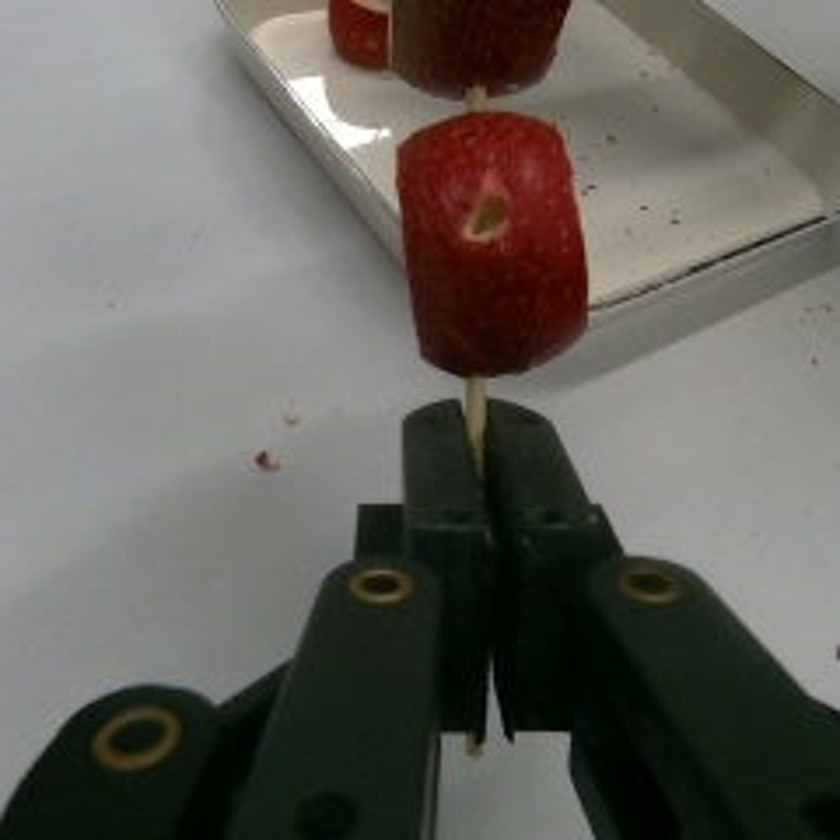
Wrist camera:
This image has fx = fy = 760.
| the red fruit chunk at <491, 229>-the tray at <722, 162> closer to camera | the red fruit chunk |
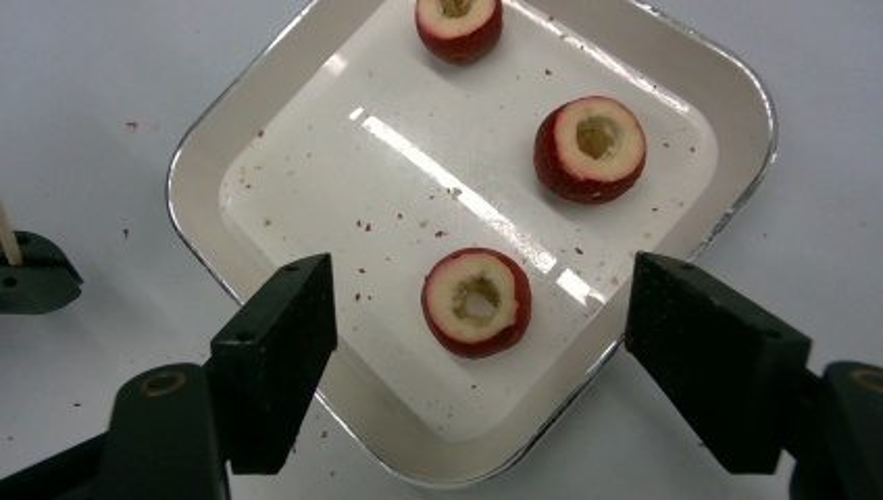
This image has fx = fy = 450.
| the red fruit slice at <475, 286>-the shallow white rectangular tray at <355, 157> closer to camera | the red fruit slice |
